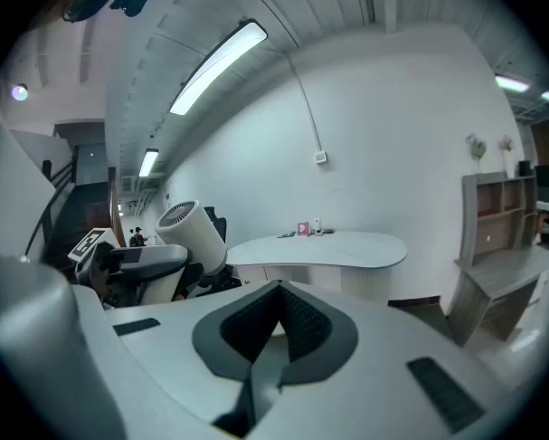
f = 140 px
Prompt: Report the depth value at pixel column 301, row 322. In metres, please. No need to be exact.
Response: The depth is 0.08 m.

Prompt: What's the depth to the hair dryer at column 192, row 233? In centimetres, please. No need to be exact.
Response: That's 15 cm.

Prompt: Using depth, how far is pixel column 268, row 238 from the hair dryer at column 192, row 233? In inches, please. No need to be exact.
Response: Best guess: 43 in.

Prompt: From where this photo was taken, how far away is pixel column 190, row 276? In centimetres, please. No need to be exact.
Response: About 15 cm from the camera.

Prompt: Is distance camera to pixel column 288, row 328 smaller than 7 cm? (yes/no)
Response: no

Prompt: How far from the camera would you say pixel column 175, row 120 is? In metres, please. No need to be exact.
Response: The camera is 1.60 m from pixel column 175, row 120.

